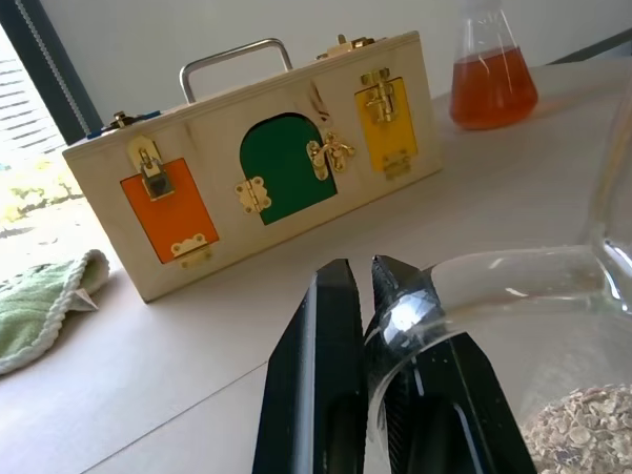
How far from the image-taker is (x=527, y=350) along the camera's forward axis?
15.9cm

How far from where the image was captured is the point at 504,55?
43.3 centimetres

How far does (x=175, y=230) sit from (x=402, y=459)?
278 millimetres

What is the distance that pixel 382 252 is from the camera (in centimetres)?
28.7

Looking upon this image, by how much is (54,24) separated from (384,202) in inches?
22.25

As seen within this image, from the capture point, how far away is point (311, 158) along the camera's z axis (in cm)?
33.8

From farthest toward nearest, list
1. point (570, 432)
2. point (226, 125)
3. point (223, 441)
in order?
point (226, 125) > point (223, 441) > point (570, 432)

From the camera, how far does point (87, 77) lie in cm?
62.2

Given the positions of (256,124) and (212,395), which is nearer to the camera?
(212,395)

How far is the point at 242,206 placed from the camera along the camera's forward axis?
0.329 metres

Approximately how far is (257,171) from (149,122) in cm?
8.4

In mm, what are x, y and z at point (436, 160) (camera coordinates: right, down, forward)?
(113, -72, 389)

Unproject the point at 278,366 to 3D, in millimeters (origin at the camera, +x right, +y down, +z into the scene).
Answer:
(-6, 20, 66)

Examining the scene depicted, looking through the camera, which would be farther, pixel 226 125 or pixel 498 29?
pixel 498 29

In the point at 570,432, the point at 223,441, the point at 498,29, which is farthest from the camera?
the point at 498,29

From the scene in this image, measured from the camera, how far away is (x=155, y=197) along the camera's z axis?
301 millimetres

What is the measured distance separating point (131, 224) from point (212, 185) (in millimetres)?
64

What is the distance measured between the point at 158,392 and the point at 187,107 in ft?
0.622

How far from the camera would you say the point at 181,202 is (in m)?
0.310

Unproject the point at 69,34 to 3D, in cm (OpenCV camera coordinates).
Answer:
(-35.8, -29.6, 60.3)

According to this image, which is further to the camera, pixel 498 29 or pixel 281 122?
pixel 498 29

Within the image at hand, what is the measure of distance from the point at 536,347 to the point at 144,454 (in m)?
0.174

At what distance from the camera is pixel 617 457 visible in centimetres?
11.7
